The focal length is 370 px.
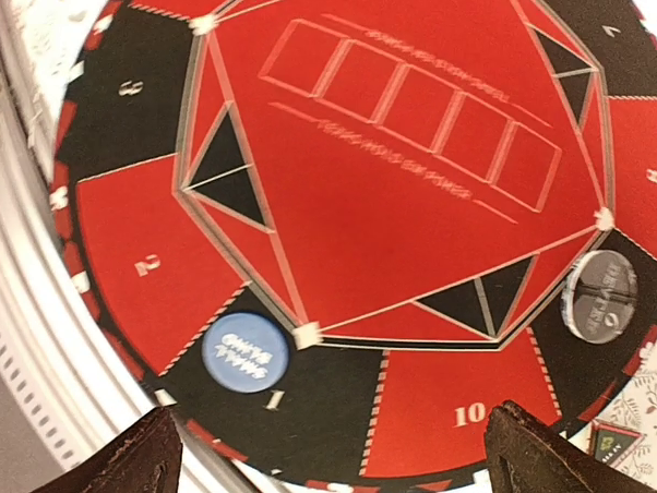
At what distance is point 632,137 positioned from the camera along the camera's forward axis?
194mm

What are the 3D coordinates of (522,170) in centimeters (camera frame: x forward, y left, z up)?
(19.8, -11.5, 4.5)

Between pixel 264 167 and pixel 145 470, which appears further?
pixel 264 167

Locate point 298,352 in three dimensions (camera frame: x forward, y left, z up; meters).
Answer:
(0.204, 0.017, -0.060)

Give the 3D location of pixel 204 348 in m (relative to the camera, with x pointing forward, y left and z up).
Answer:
(0.204, 0.072, -0.060)

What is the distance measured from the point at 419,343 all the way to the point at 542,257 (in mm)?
91

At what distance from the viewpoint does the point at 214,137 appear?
0.668 ft

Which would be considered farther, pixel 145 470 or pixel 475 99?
pixel 475 99

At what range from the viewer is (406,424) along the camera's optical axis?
0.666 ft

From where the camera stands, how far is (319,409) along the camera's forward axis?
20.4 centimetres

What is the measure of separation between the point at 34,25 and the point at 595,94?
0.446 m

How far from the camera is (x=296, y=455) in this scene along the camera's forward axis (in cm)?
20.5

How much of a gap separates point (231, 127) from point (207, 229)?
61mm

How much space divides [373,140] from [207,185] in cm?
9.8

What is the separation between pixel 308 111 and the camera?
20.2 centimetres

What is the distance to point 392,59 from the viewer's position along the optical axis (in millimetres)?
199

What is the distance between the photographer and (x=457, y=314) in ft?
0.658

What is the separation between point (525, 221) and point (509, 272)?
3.1 centimetres

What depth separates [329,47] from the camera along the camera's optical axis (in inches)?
7.89

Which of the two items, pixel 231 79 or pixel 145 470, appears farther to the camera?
pixel 231 79

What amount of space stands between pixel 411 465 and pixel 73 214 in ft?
0.895
